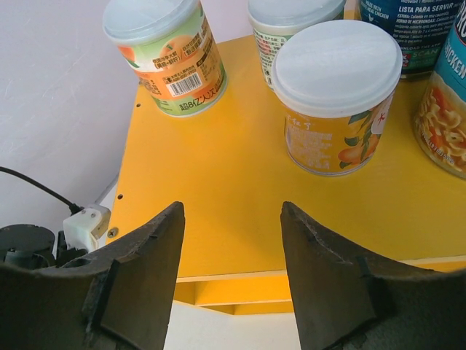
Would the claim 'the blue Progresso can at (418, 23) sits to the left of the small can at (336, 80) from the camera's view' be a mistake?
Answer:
yes
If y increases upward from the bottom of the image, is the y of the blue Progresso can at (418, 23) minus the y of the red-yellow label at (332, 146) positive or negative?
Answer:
positive
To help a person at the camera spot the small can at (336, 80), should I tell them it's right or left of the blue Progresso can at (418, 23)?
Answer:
left
